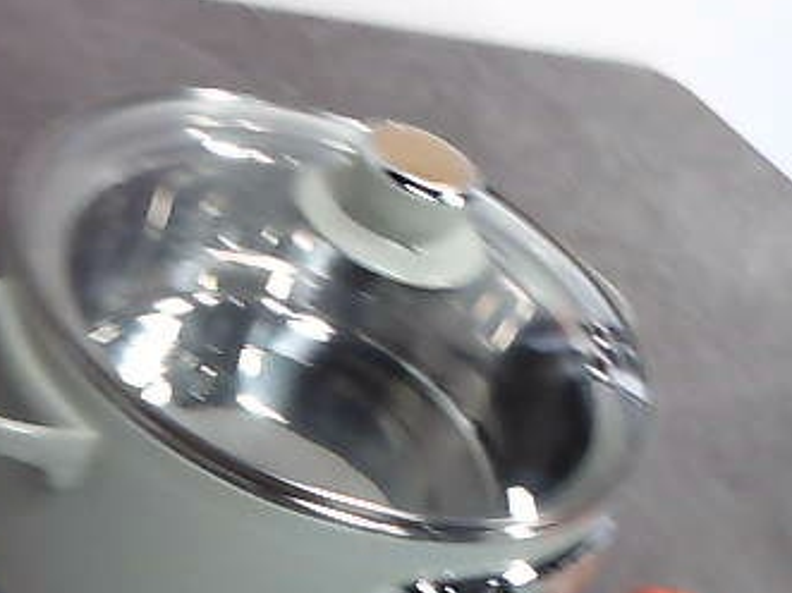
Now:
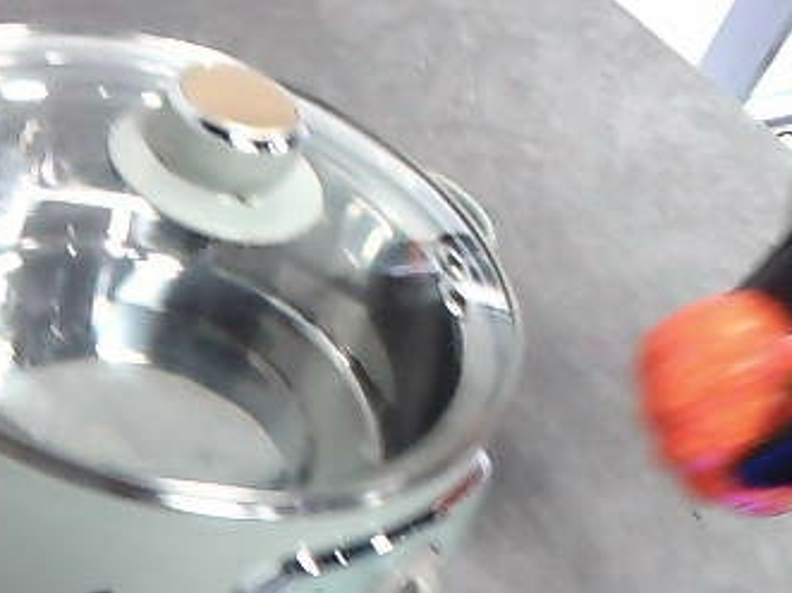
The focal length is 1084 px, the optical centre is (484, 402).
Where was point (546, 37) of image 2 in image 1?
[684, 172]
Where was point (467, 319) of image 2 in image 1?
[603, 397]
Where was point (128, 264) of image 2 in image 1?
[282, 321]
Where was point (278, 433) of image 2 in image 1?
[394, 489]
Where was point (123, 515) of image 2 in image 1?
[265, 515]
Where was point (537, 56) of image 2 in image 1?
[673, 188]
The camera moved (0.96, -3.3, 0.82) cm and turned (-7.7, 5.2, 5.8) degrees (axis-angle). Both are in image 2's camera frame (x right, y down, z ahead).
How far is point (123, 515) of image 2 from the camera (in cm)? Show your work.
In image 1: (265, 515)
Lens distortion: small
Without the rotation = (265, 515) rotated by (7.7, -5.2, -5.8) degrees = (168, 397)
Disparity in y = 397 - 515 = -118 px
Pixels from centre = 397 - 402 = -5 px
Depth = (focal length * move down - pixels from centre * move ahead) / disparity = (1084 * (-3.3) - (-5) * 0.82) / (-118) = (-3577.2 - (-4.1)) / (-118) = -3573.1 / (-118) = 30.3 cm
